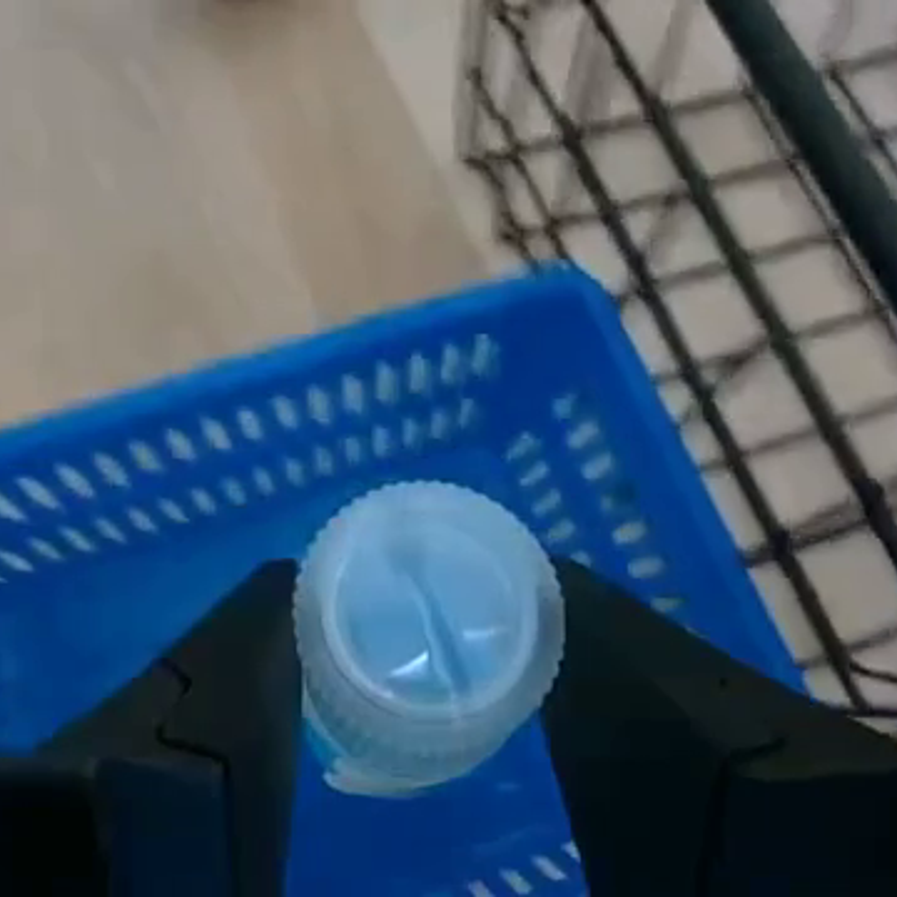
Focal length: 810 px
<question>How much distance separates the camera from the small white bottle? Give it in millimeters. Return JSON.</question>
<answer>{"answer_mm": 85}</answer>
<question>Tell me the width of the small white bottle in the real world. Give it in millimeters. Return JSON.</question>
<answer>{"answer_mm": 29}</answer>
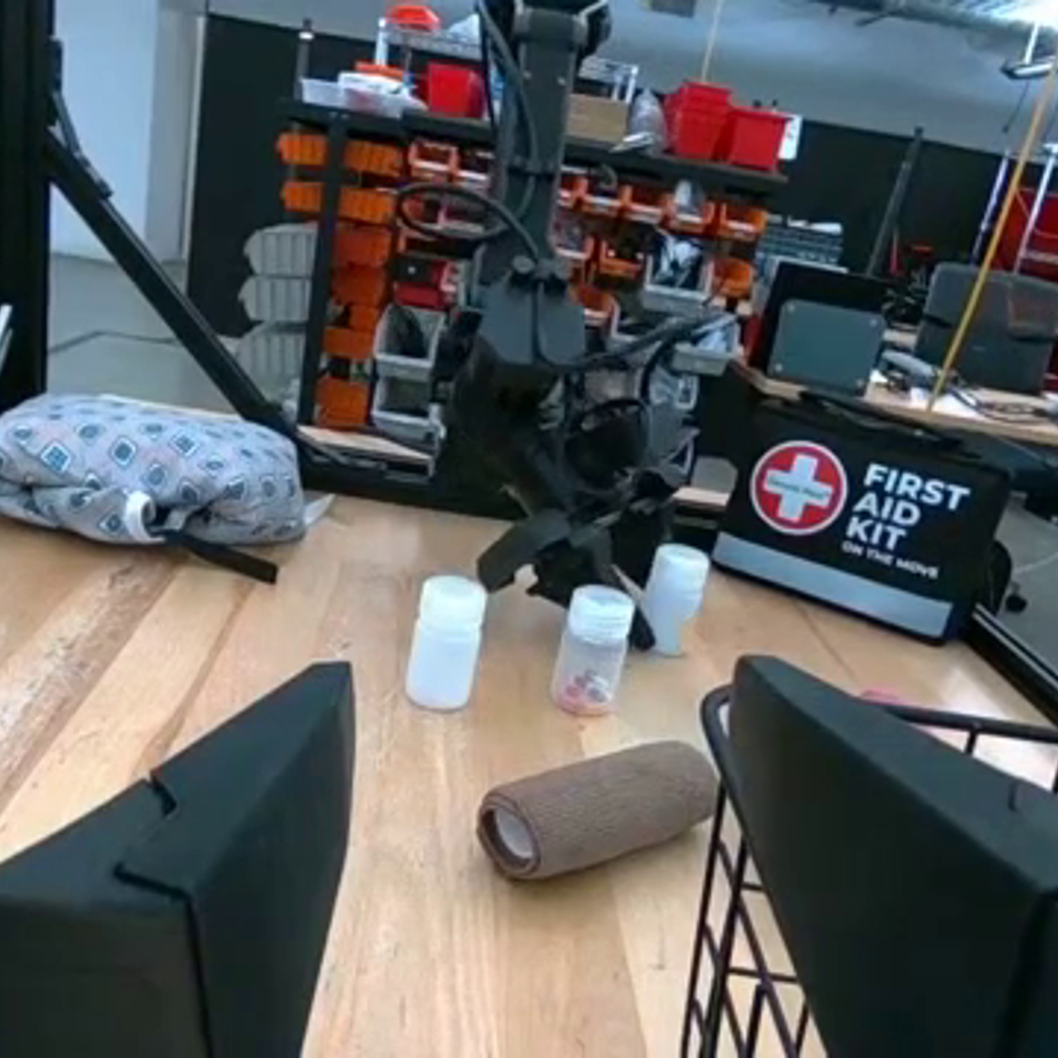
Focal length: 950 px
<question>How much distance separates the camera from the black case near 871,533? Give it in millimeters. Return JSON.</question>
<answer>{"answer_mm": 653}</answer>
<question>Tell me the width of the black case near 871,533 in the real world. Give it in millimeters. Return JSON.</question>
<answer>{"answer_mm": 170}</answer>
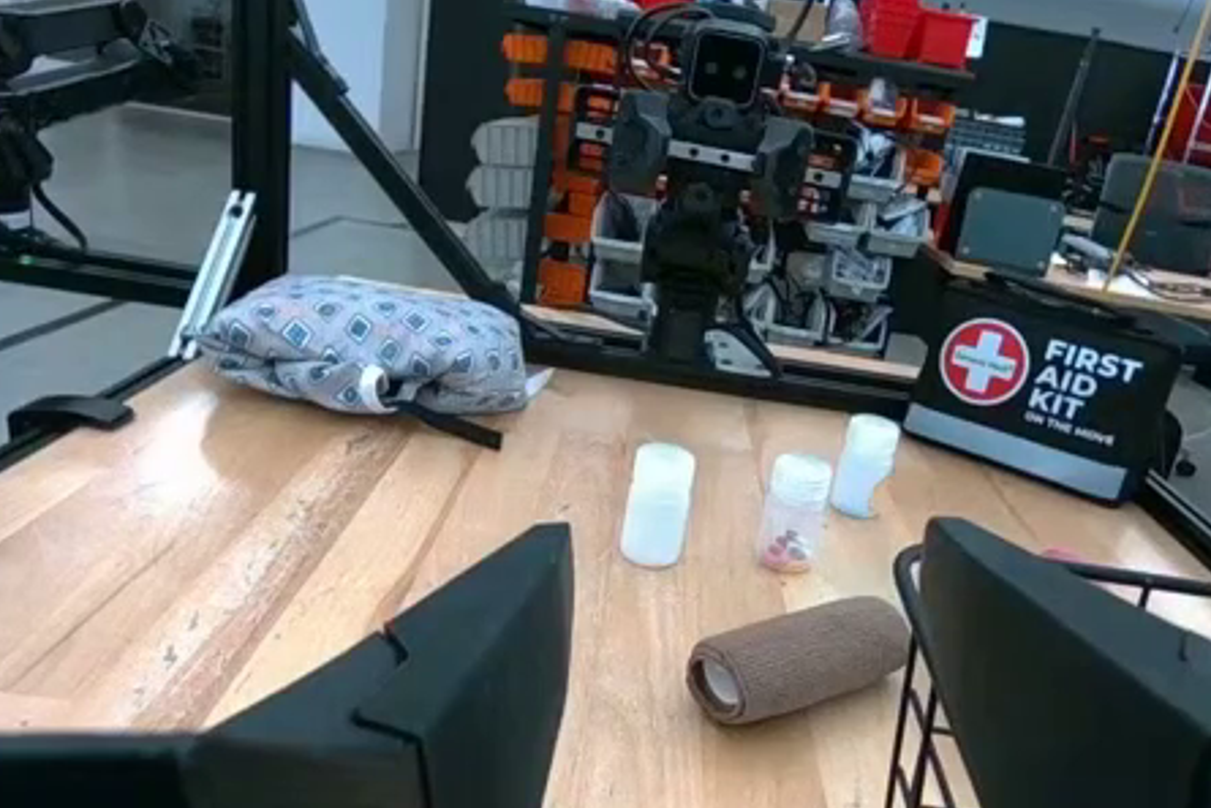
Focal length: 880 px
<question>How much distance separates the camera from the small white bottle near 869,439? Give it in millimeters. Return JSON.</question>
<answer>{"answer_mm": 568}</answer>
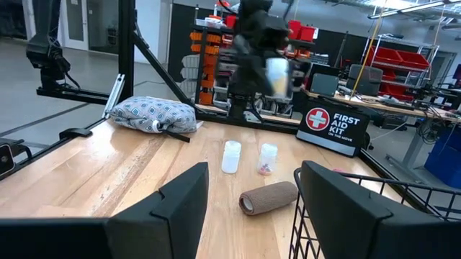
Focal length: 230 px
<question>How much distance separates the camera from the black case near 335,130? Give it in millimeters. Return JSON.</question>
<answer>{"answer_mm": 653}</answer>
